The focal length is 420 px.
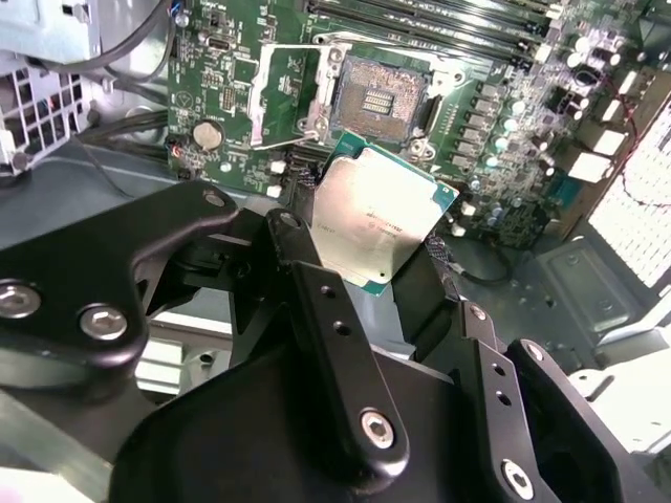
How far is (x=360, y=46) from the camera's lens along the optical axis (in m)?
0.264

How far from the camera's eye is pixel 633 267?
24.7 cm

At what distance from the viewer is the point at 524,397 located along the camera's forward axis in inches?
4.07

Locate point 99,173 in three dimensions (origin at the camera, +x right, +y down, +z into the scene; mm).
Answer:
(-174, -56, 305)

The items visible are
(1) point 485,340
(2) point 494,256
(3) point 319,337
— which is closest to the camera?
(3) point 319,337

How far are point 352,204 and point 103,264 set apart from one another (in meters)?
0.086

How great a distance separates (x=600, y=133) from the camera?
10.64 inches

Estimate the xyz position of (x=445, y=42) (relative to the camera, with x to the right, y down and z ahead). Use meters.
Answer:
(0.071, -0.132, 0.262)

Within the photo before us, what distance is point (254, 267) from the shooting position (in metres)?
0.111

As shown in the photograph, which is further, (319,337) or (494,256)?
(494,256)

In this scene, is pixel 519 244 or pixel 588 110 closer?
pixel 588 110

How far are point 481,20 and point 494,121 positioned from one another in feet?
0.219

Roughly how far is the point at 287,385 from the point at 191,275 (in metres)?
0.049

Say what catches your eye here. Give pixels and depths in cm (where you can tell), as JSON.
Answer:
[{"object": "green motherboard", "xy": [503, 157], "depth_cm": 30.7}, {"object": "cpu cover", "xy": [258, 100]}]

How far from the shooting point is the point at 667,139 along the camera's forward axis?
24.4 cm

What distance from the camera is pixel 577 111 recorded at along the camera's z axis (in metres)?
0.276

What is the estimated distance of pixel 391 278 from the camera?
0.156 metres

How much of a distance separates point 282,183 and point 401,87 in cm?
10.9
